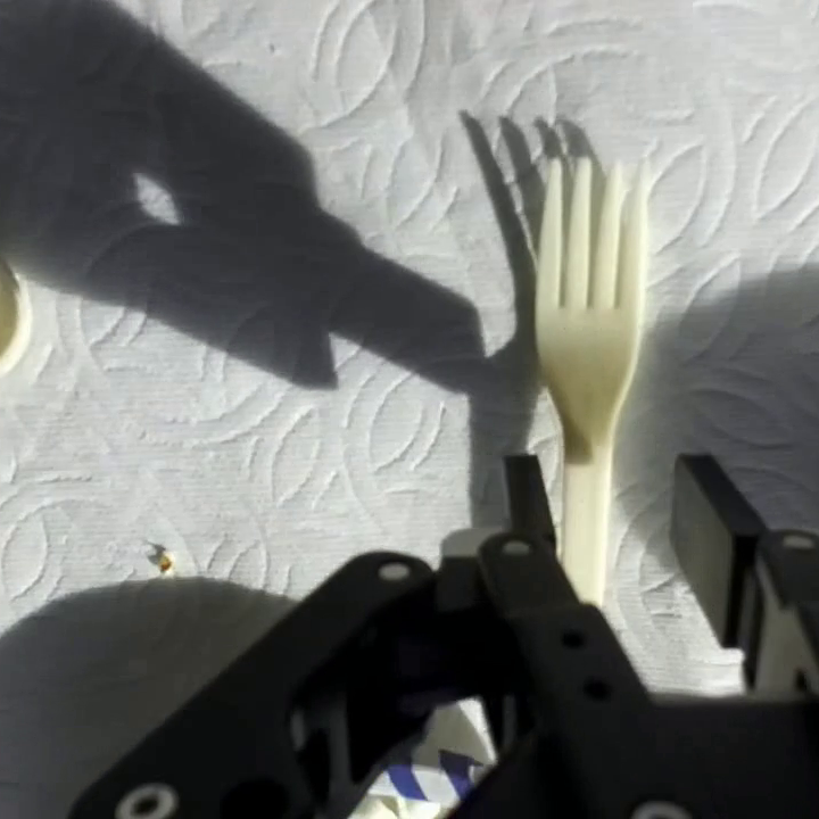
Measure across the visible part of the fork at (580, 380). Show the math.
Physical size ~ 2.0 cm
Endpoints: (543, 378), (629, 384)
Size in the image = sqrt((629 - 543)**2 + (384 - 378)**2) = 86 px
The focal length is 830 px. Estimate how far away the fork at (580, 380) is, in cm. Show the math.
Distance = focal length * physical size / size in the image = 830 * 2.0 / 86 = 19.3 cm
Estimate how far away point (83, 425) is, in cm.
20.3
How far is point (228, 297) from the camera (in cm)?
19.3
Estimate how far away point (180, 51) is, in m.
0.179
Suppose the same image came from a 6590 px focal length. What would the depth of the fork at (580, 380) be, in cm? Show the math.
Distance = focal length * physical size / size in the image = 6590 * 2.0 / 86 = 153.3 cm
